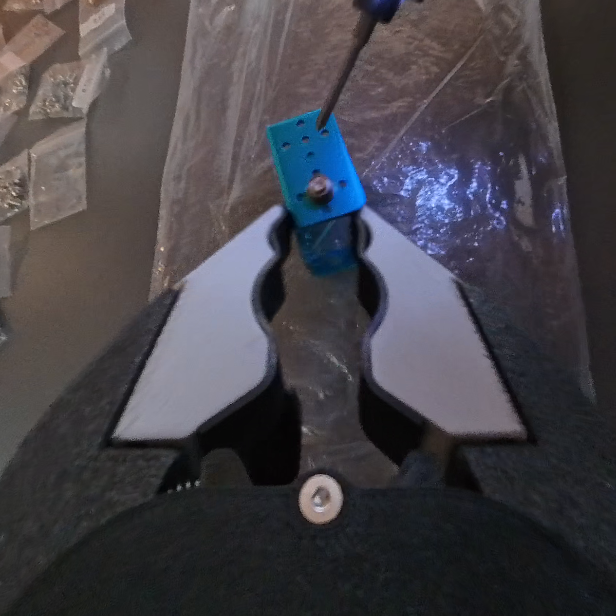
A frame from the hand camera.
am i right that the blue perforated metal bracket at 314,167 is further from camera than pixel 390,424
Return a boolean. True
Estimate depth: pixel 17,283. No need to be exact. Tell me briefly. Roughly 9 inches from the viewpoint.
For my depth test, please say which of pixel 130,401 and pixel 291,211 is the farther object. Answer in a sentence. Pixel 291,211 lies farther out.
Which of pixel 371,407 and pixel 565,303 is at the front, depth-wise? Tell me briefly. Pixel 371,407, it seems.
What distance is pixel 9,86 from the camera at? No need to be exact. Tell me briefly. Depth: 10 inches.
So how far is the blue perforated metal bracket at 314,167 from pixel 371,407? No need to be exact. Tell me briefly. roughly 3 inches
